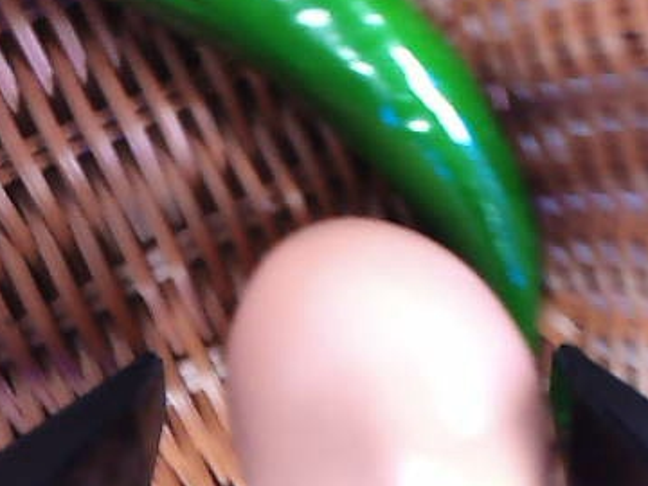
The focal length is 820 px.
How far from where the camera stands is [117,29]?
0.127 m

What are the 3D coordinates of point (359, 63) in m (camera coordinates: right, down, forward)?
(0.005, -0.024, 0.108)

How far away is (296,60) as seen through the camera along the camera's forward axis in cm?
10.8

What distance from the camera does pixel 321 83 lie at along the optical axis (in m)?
0.110

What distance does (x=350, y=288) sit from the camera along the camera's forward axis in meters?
0.111

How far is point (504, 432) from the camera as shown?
0.108 meters

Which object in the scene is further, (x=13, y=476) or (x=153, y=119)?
(x=153, y=119)

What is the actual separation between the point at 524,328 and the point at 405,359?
27 millimetres

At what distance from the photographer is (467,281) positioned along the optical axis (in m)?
0.115

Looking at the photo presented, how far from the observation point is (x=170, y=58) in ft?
0.424

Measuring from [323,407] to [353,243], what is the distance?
2.2cm

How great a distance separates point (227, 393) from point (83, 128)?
46mm

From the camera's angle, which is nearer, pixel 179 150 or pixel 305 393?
pixel 305 393

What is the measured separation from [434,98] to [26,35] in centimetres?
6.2

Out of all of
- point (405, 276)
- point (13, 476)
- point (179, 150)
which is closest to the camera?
point (13, 476)

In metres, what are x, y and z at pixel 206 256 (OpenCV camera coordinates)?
(-0.019, 0.002, 0.137)

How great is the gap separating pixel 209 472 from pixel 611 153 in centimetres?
8.6

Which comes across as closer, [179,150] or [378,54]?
[378,54]

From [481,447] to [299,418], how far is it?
0.024 meters

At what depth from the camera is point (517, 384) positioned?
0.111 m

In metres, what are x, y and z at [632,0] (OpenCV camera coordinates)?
(0.042, -0.033, 0.106)

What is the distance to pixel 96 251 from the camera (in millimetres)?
134

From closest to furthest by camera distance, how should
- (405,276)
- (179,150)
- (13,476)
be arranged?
(13,476) < (405,276) < (179,150)
